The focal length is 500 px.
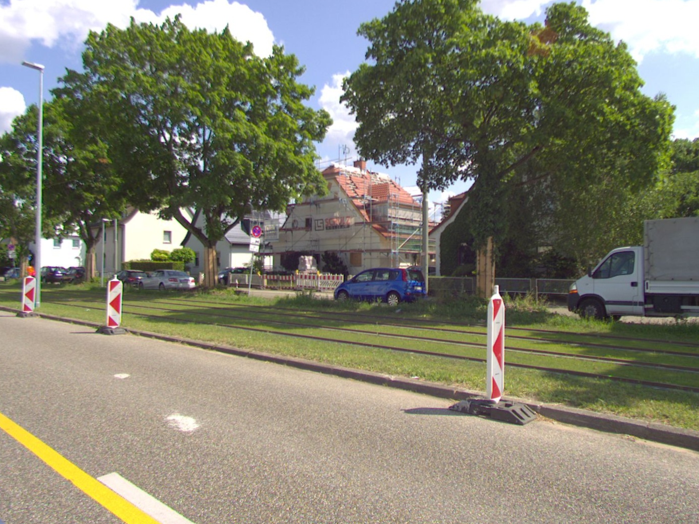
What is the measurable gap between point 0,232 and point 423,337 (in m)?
57.2

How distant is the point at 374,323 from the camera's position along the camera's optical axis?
14152 millimetres

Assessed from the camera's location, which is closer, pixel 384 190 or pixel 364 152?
pixel 364 152

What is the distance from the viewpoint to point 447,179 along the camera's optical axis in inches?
843

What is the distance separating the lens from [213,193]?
24382 mm

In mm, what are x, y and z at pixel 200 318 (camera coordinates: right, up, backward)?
(-4530, -1687, -15617)

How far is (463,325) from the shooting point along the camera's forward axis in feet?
44.0

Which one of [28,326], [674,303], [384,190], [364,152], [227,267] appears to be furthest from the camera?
[227,267]

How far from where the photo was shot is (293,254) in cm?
4413

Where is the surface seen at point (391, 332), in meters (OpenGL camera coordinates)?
(1.02, -1.62, -11.93)

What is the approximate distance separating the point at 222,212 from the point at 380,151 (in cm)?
1379

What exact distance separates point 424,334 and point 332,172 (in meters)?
31.7

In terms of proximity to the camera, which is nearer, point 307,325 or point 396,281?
point 307,325

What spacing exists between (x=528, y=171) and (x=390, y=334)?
16073mm

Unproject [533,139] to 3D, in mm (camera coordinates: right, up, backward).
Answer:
(5215, 3365, -13985)

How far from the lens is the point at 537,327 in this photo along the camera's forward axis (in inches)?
495

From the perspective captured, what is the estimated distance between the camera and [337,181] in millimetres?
40540

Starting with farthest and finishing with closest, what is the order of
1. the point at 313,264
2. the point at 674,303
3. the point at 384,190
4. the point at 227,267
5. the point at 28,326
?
the point at 227,267 > the point at 384,190 > the point at 313,264 > the point at 28,326 > the point at 674,303

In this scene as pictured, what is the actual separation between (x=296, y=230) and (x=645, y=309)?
105 ft

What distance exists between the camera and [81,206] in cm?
3778

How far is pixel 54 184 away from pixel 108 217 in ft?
27.8

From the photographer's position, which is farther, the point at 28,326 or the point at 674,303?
the point at 28,326

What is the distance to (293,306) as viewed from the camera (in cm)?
1989
